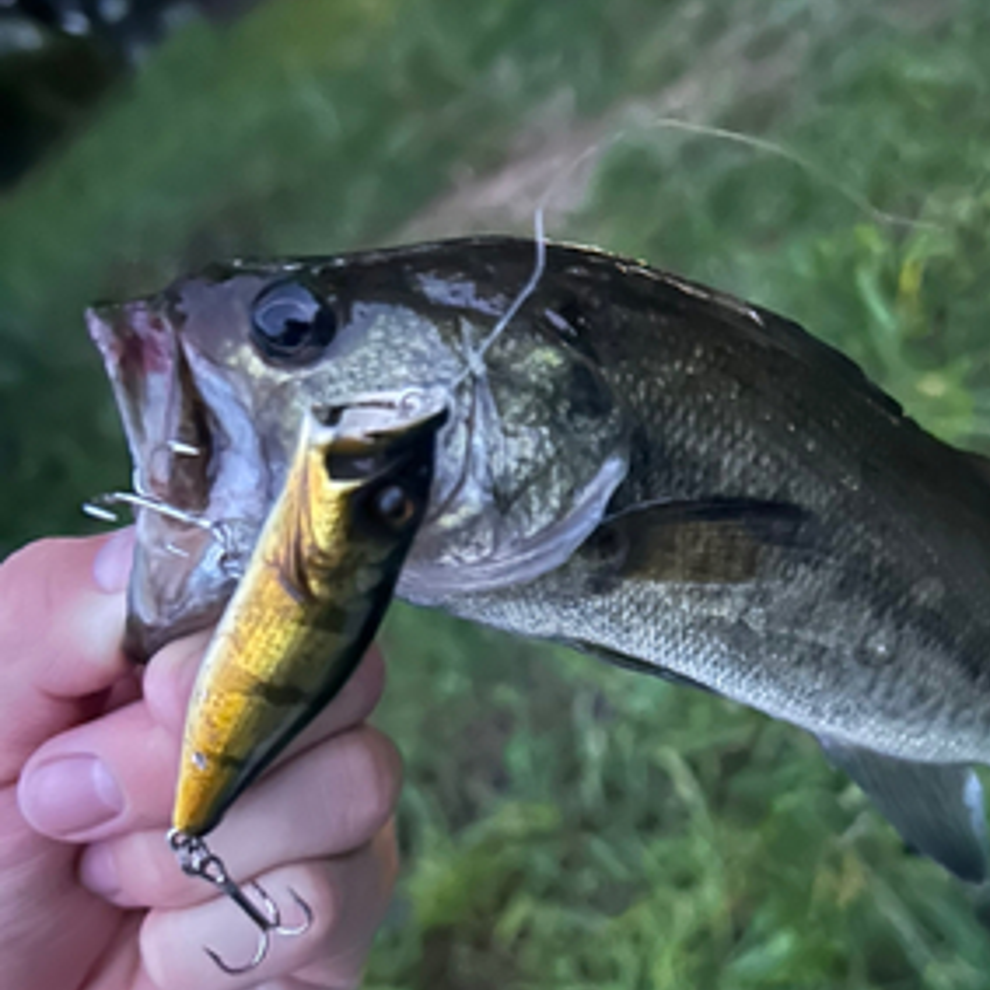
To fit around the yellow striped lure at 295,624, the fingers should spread 17 millimeters.
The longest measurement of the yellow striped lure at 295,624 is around 70 millimeters.
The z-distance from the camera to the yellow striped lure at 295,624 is 215 millimeters.
